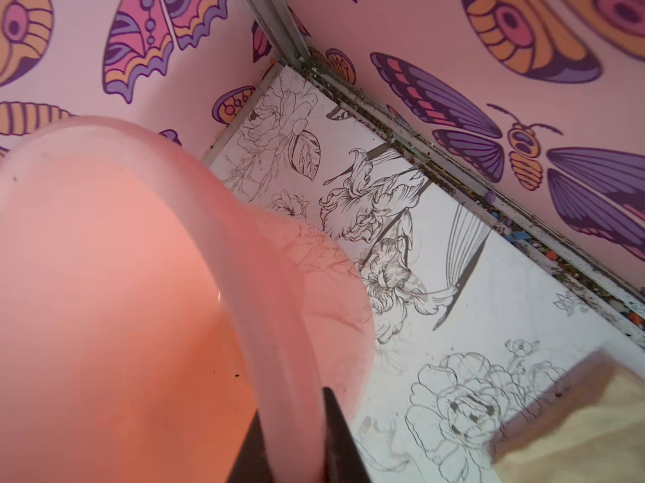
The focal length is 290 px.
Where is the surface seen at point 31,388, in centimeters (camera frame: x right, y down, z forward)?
(-16.0, 7.5, 14.7)

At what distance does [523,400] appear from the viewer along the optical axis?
0.901 ft

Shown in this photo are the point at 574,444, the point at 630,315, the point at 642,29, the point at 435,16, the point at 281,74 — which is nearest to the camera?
the point at 642,29

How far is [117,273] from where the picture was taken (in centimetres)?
16.8

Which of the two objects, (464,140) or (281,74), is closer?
(464,140)

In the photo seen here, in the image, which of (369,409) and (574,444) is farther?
(369,409)

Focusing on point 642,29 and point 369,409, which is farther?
point 369,409

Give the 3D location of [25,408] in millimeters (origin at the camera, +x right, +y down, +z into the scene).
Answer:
(-159, 84, 144)

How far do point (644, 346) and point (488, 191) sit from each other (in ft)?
0.569

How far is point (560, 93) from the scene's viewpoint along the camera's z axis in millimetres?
179

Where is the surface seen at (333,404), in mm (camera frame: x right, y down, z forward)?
(2, 41, 79)

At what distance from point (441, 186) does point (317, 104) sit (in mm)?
187

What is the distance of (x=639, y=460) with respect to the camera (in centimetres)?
23.9

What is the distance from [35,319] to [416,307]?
0.995ft

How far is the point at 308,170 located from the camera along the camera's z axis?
14.90 inches

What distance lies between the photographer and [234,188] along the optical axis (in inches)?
16.33

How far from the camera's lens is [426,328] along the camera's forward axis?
0.308 metres

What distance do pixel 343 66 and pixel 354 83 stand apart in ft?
0.087

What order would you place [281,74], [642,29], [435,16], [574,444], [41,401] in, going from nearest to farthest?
1. [642,29]
2. [41,401]
3. [435,16]
4. [574,444]
5. [281,74]

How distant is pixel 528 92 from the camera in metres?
0.195

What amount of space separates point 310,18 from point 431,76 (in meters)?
0.181

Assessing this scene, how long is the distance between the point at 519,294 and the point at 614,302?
0.302 feet

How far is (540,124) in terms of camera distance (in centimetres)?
21.0
